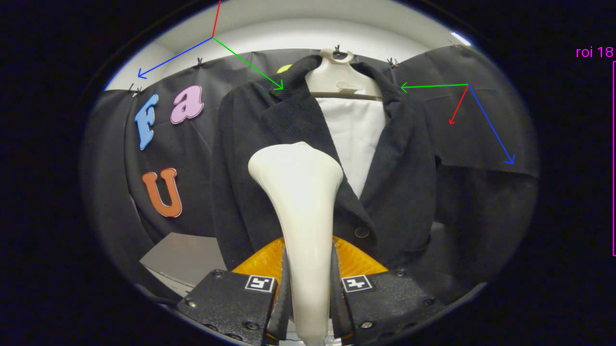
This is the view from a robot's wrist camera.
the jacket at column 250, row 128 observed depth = 7.0 in.
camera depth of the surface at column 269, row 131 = 7.0 in.
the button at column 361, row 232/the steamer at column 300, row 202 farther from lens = The button.
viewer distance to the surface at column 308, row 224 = 4.4 in.
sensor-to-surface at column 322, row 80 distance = 8.3 in.
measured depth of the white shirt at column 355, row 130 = 8.3 in.
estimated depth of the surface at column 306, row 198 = 4.7 in.
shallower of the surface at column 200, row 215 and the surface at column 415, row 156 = The surface at column 415, row 156.
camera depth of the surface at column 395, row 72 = 26.8 in.
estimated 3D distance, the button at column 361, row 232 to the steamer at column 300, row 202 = 5.0 in.
